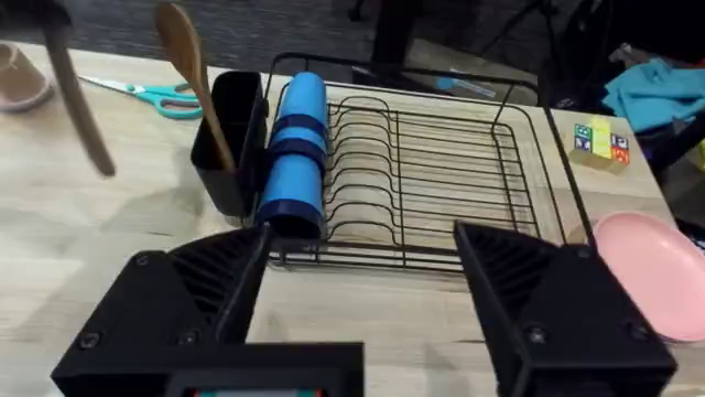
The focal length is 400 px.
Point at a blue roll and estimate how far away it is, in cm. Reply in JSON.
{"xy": [290, 208], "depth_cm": 43.5}
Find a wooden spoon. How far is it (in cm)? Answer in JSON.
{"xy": [180, 38], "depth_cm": 40.8}
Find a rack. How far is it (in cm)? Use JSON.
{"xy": [426, 169], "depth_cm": 61.5}
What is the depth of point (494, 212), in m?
0.585
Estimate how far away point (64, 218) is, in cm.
49.7
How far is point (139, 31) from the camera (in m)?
2.022
